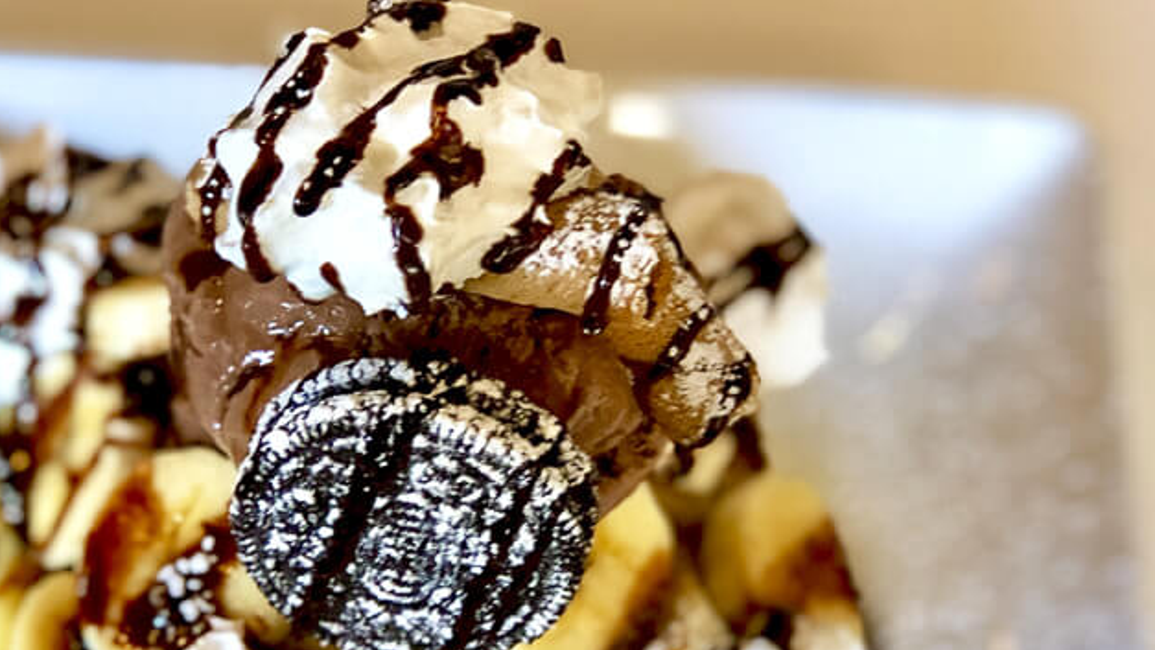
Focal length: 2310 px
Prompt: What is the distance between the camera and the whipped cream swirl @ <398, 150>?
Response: Approximately 274 mm.

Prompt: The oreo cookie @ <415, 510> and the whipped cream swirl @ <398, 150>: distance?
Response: Looks like 43 mm.

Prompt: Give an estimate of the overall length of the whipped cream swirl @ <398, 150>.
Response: That's around 49 mm.

